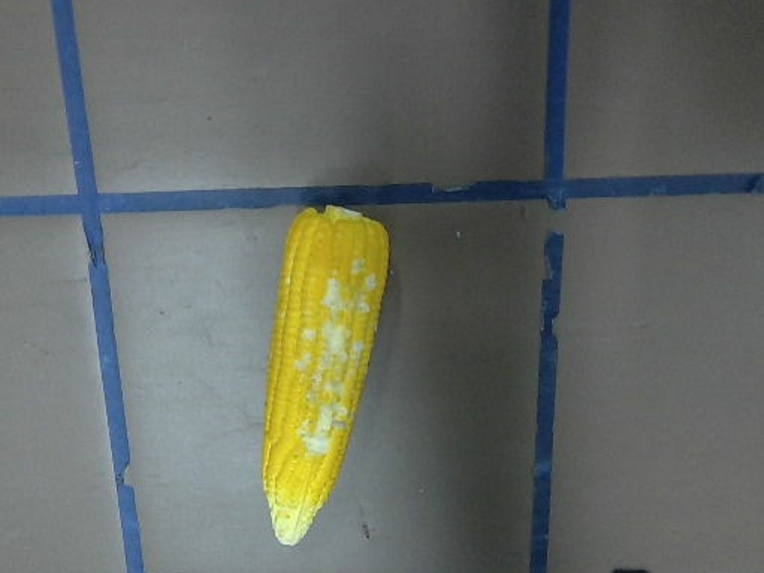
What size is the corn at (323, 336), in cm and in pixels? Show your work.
Actual size: about 16.8 cm
Endpoints: (291, 543), (344, 209)
Size in the image = sqrt((344 - 291)^2 + (543 - 209)^2) = 338 px
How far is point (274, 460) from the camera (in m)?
0.337
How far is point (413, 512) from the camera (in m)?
0.386
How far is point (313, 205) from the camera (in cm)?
33.7
